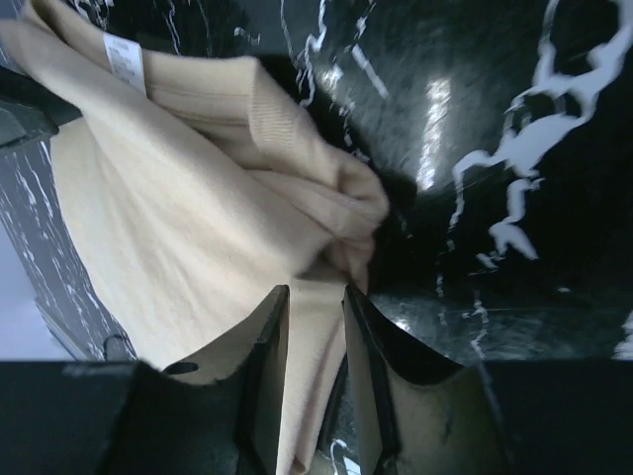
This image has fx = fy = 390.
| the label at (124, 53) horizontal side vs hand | left |
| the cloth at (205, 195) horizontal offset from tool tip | left: 4.3 centimetres |
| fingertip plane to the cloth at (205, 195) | 2.9 centimetres |
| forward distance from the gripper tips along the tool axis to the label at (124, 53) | 9.6 centimetres |
